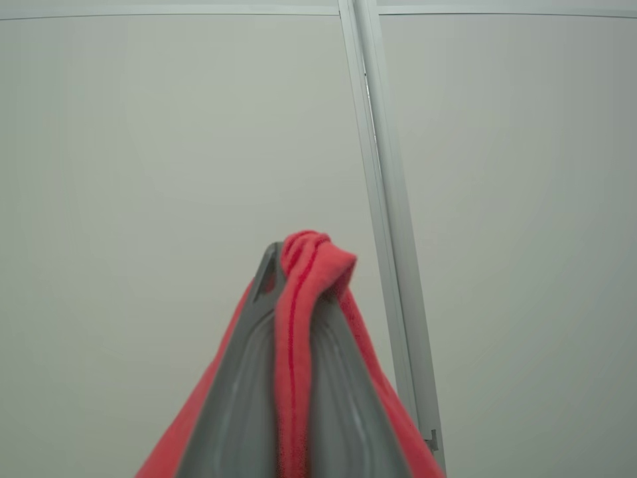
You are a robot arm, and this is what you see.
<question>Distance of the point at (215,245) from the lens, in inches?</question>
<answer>19.6 in from the camera.</answer>
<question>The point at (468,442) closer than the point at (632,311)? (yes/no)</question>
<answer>Yes</answer>
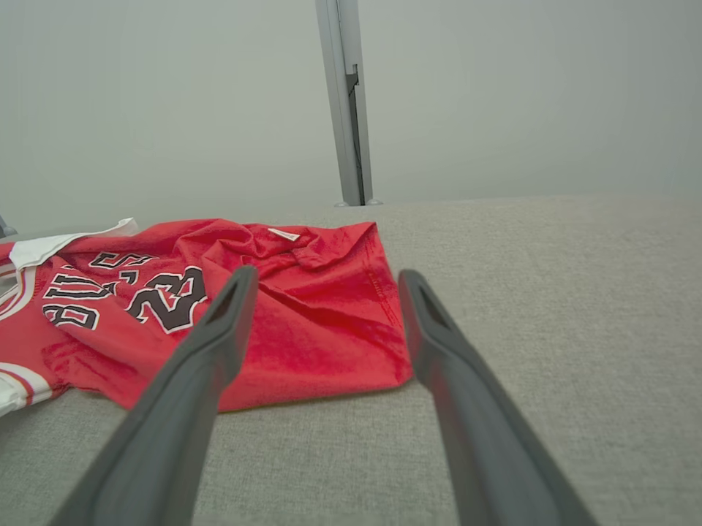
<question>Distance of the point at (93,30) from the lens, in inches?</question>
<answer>24.4 in from the camera.</answer>
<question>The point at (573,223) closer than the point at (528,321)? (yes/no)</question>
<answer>No</answer>
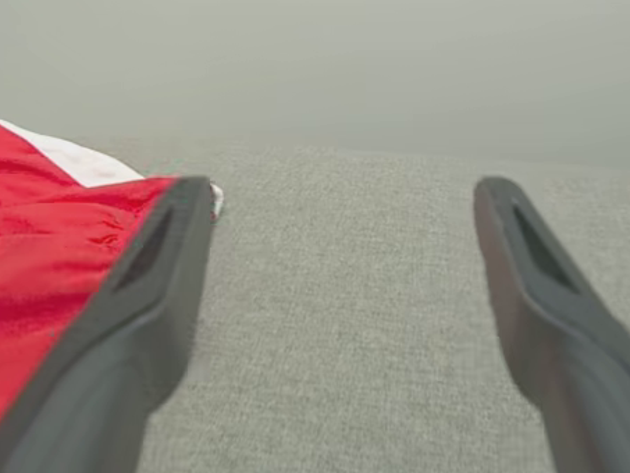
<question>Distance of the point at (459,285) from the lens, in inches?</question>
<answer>12.0 in from the camera.</answer>
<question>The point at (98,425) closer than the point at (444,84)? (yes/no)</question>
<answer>Yes</answer>
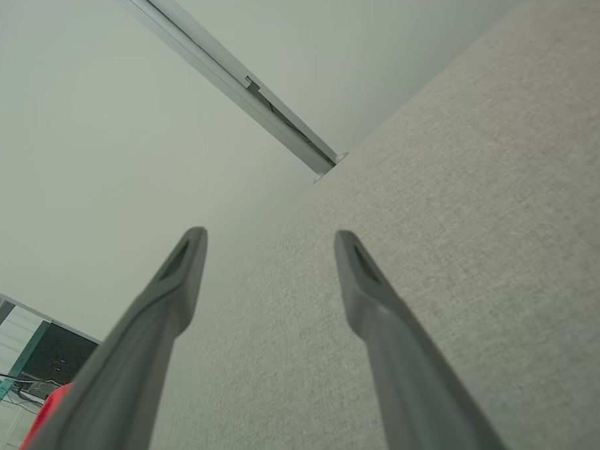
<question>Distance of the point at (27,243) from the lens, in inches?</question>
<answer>32.3 in from the camera.</answer>
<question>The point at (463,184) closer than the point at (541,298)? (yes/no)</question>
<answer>No</answer>
